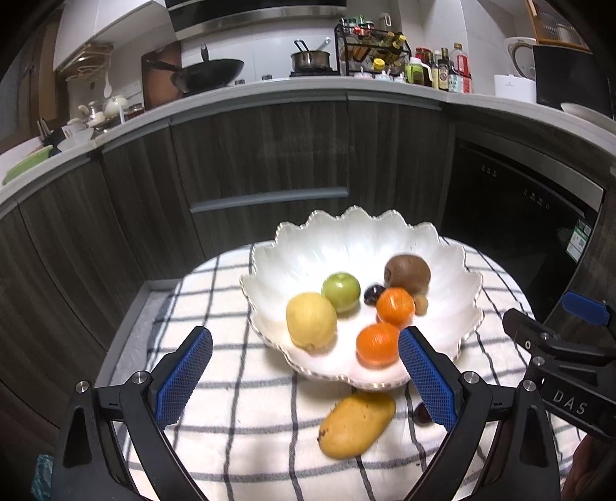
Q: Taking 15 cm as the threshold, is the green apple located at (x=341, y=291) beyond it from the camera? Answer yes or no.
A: Yes.
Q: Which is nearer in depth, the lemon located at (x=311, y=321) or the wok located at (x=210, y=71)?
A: The lemon.
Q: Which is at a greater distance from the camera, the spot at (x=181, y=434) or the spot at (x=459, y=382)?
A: The spot at (x=181, y=434).
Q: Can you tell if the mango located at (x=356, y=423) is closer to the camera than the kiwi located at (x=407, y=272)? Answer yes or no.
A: Yes.
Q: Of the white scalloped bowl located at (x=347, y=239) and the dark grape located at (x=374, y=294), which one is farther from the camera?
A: The white scalloped bowl.
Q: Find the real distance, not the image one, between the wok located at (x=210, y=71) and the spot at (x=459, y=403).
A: Around 106.9 cm.
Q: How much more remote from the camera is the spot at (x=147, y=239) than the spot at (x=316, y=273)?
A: Around 51.2 cm.
